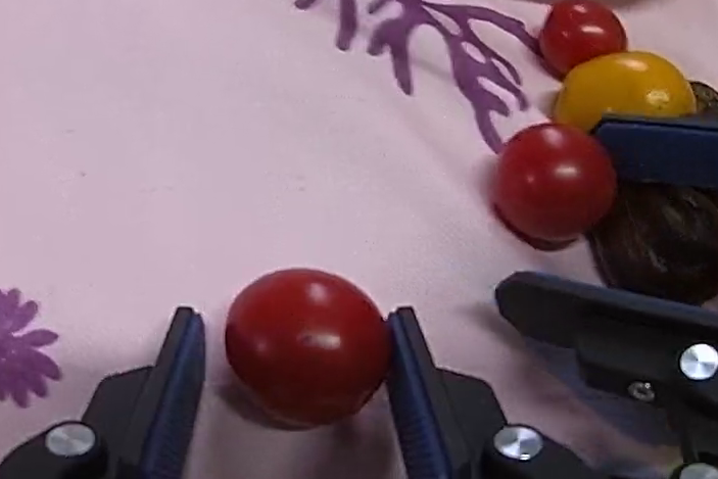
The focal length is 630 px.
Query: Would a ruler show the red tomato at (304, 337) as wider than 11 mm? Write 1 for yes and 0 for no.
Result: 1
Query: distance between the red tomato at (304, 337) and the pink patterned cloth at (10, 47) (mm)? No need to be exact. Digits only.
Result: 116
